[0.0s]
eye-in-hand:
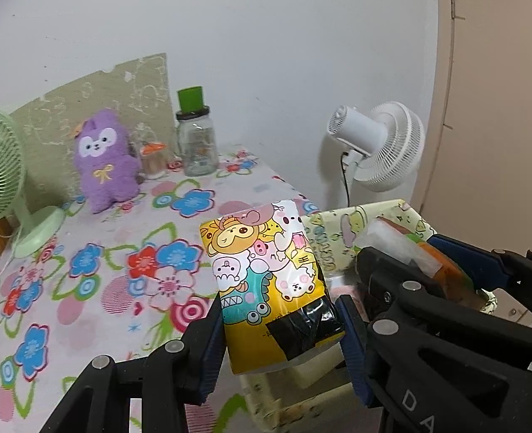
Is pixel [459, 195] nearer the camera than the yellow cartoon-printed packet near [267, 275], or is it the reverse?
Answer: It's the yellow cartoon-printed packet near [267, 275].
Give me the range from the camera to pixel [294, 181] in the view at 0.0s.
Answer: 84.5 cm or so.
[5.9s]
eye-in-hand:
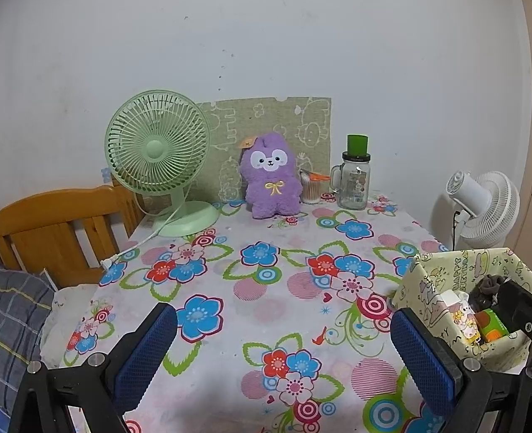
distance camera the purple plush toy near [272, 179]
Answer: Somewhere near 60.1 cm.
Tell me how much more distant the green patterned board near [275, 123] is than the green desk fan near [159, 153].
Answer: About 22.5 cm further away.
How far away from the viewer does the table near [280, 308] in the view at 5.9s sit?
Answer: Looks like 35.1 cm.
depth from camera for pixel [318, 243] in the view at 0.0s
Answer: 22.9 cm, roughly.
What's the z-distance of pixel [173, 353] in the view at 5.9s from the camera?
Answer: I'd estimate 28.2 cm.
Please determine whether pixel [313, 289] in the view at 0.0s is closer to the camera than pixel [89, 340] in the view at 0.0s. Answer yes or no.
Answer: yes
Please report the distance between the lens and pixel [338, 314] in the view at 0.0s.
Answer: Somewhere near 9.8 cm.
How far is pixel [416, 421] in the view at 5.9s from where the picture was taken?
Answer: 16.6 cm or so.
